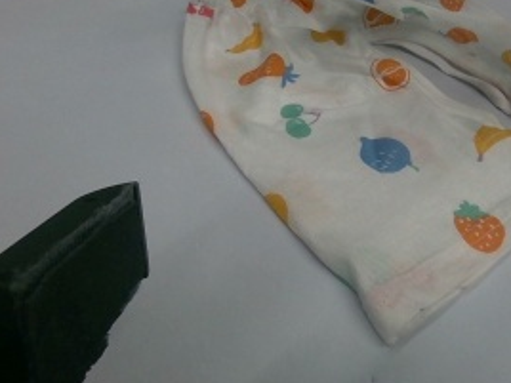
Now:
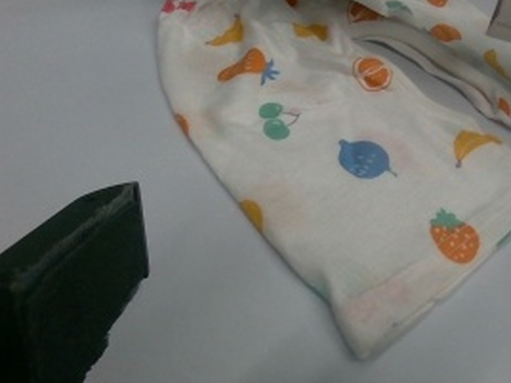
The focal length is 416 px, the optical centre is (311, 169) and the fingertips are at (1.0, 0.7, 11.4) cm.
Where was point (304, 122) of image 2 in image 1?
[325, 121]
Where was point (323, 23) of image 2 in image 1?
[340, 29]
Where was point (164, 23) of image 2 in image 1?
[188, 30]
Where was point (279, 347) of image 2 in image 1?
[306, 332]
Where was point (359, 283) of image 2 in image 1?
[385, 271]
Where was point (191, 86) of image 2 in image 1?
[215, 89]
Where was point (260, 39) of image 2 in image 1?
[279, 44]
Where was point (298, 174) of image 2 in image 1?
[321, 169]
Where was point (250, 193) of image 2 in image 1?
[275, 187]
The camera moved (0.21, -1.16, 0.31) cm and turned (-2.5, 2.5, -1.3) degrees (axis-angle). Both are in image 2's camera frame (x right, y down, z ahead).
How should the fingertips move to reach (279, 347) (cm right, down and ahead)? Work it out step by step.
Same point in image 1: (306, 332)
Lens distortion: small
With the camera's turn undone = (306, 332) rotated by (2.5, -2.5, 1.3) degrees = (285, 311)
Parallax in y = 311 - 347 = -36 px
Pixels from centre = 311 - 169 = 142 px
Depth = (focal length * move down - pixels from centre * move ahead) / parallax = (416 * (-1.16) - 142 * 0.31) / (-36) = (-482.56 - 44.02) / (-36) = -526.58 / (-36) = 14.6 cm
Right of the camera = (x - centre x) * depth / focal length = (279 - 311) * 14.6 / 416 = -1.1 cm
Down from the camera = (y - centre y) * depth / focal length = (347 - 169) * 14.6 / 416 = 6.2 cm
Offset = (right, down, depth) - fingertips = (-1.1, 6.2, 14.6) - (1.0, 0.7, 11.4) = (-2.1, 5.5, 3.2) cm
Would the fingertips close on that exact spot? no
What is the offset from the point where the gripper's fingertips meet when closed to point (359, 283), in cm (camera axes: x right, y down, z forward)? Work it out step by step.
Same point in image 1: (385, 271)
Lens distortion: small
With the camera's turn undone = (385, 271) rotated by (2.5, -2.5, 1.3) degrees = (364, 253)
Parallax in y = 253 - 283 = -30 px
Pixels from centre = 253 - 169 = 84 px
Depth = (focal length * move down - pixels from centre * move ahead) / parallax = (416 * (-1.16) - 84 * 0.31) / (-30) = (-482.56 - 26.04) / (-30) = -508.6 / (-30) = 17.0 cm
Right of the camera = (x - centre x) * depth / focal length = (359 - 311) * 17.0 / 416 = 2.0 cm
Down from the camera = (y - centre y) * depth / focal length = (283 - 169) * 17.0 / 416 = 4.7 cm
Offset = (right, down, depth) - fingertips = (2.0, 4.7, 17.0) - (1.0, 0.7, 11.4) = (1.0, 4.0, 5.6) cm
Would the fingertips close on that exact spot? no
